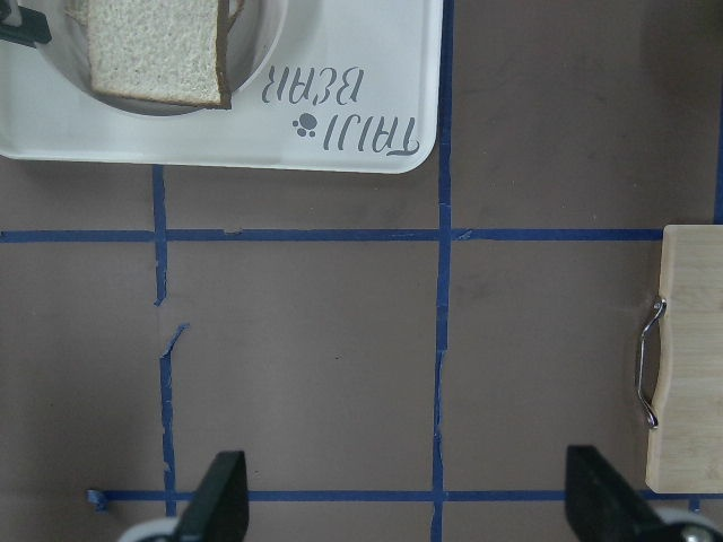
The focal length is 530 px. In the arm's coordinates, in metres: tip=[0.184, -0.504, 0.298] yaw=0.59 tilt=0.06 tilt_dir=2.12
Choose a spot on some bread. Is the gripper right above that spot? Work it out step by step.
Bread: at (159, 50)
Going straight down, the gripper lands at: (378, 319)
Error right in the image ≈ -0.159 m
Error up in the image ≈ 0.212 m
Image right, in the arm's axes = (cos(yaw), sin(yaw)) = (cos(0.59), sin(0.59)) = (0.831, 0.556)
Image up, in the arm's axes = (-sin(yaw), cos(yaw)) = (-0.556, 0.831)
Move = error right × image right + error up × image up = -0.159 × (0.831, 0.556) + 0.212 × (-0.556, 0.831) = (-0.250, 0.088) m
New position = tip + move = (0.184, -0.504) + (-0.250, 0.088) = (-0.066, -0.416) m
Distance to move = √((-0.250)² + 0.088²) = 0.265 m
Lined up (within 0.02 m)? 0.265 ≥ 0.02, so no
